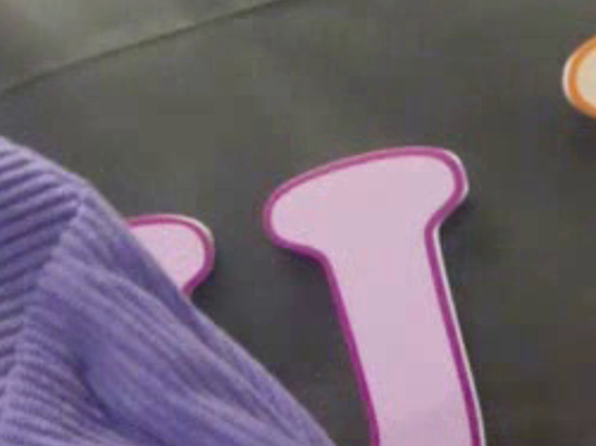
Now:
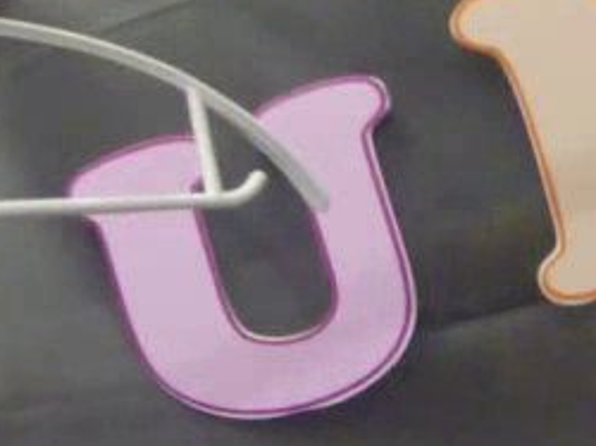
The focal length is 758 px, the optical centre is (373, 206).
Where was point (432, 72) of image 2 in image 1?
[522, 145]
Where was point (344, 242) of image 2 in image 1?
[391, 373]
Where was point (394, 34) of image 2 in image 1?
[469, 89]
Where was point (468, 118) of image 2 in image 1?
[573, 211]
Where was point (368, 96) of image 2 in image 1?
[437, 176]
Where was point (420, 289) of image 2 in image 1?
[492, 440]
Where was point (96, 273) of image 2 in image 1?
hidden
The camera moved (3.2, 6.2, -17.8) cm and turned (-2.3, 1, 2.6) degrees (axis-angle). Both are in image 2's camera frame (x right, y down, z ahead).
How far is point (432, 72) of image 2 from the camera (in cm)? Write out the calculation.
In image 1: (522, 145)
Lens distortion: too large to triangulate
Depth by eye ≈ 61.2 cm
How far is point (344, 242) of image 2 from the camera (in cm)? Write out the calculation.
In image 1: (391, 373)
Lens distortion: too large to triangulate
Depth by eye ≈ 60.4 cm
